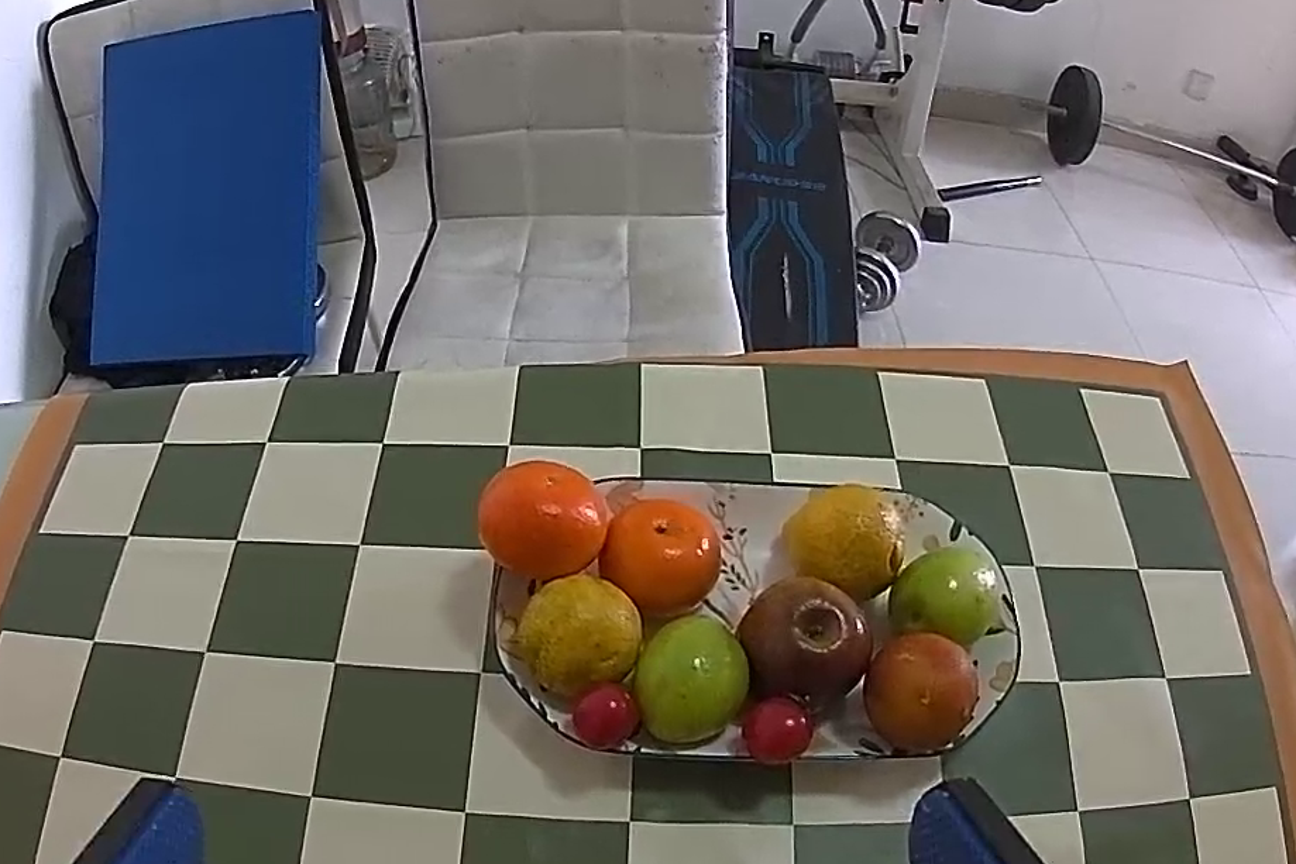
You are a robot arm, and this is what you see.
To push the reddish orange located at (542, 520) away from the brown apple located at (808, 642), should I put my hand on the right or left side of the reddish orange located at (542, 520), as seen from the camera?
Right.

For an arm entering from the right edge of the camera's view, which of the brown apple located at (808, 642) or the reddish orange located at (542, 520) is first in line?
The brown apple.

